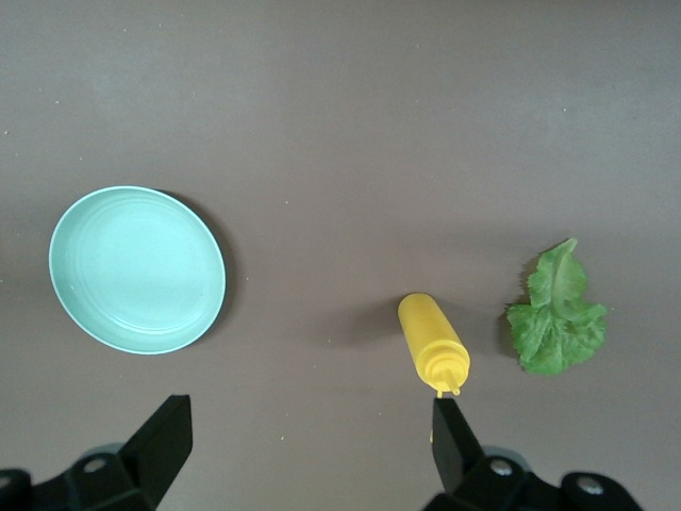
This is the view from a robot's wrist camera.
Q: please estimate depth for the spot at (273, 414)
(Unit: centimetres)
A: 53.5cm
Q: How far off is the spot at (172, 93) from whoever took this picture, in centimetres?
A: 43.5cm
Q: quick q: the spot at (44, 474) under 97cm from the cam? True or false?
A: True
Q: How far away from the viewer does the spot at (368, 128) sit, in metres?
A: 0.443m
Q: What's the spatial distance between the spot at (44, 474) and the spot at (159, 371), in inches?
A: 9.4in
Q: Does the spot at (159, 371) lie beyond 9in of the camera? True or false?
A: True
